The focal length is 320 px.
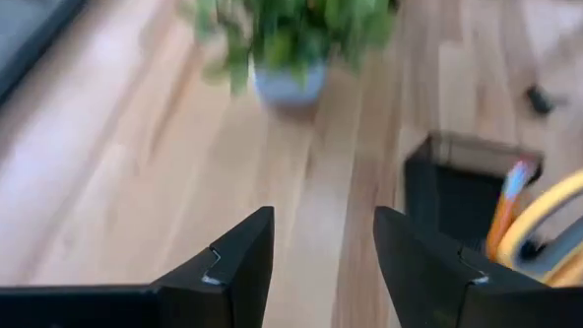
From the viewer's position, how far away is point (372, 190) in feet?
0.96

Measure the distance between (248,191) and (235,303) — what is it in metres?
0.22

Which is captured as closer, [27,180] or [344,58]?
[344,58]

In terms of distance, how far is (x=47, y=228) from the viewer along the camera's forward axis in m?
0.25

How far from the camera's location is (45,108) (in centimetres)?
29.6

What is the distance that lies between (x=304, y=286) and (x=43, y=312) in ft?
0.76

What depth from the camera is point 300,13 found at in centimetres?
22.5

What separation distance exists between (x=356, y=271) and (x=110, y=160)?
0.755 ft

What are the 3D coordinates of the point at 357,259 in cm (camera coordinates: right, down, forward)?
(5.5, 8.0, 26.3)

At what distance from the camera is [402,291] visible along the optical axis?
3.32 inches

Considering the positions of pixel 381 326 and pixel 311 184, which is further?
pixel 311 184

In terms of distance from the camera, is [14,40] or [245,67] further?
[14,40]

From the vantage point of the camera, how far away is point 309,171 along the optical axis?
29.5cm

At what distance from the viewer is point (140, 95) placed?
313mm

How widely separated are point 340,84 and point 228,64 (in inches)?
6.18

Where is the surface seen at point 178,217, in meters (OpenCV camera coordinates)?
(-0.092, 0.044, 0.264)

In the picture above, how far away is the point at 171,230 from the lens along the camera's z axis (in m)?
0.26

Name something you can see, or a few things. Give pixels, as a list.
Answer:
- orange pencil (507,206)
